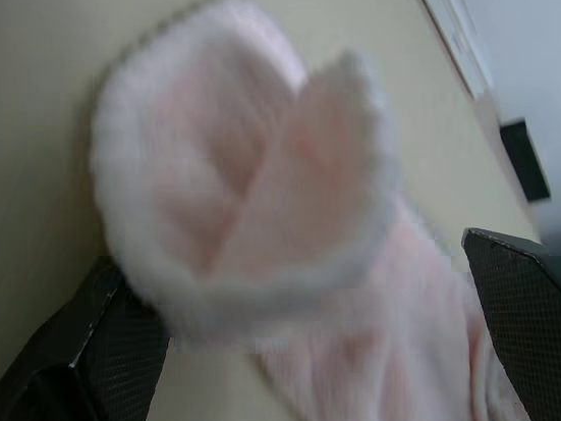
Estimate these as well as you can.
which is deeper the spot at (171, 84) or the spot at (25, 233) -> the spot at (171, 84)
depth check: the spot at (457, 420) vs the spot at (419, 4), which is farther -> the spot at (419, 4)
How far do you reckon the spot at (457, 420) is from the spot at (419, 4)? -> roughly 40.2 cm
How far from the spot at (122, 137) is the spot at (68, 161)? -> roughly 1.1 cm
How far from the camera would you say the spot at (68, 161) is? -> roughly 7.8 cm
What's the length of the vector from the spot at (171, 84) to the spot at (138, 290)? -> roughly 5.1 cm
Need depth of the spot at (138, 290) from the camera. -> roughly 6.9 cm
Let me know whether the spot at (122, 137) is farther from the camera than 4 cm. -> yes
